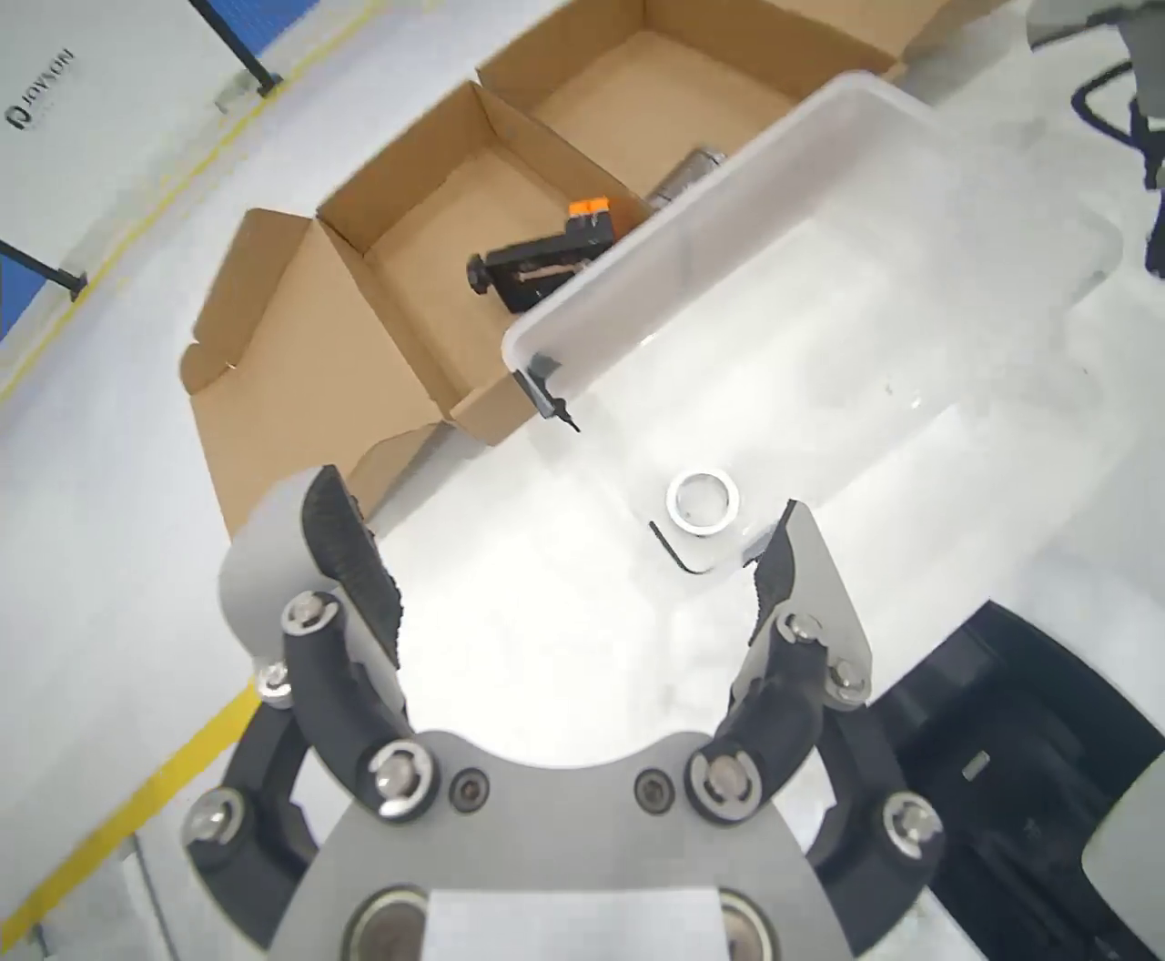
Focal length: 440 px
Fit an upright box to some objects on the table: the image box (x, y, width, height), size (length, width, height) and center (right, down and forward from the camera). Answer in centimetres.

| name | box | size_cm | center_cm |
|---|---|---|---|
| clear plastic bin | [502, 75, 619, 497] | [39.7, 23.7, 10.1] | [16.5, -10.9, 27.5] |

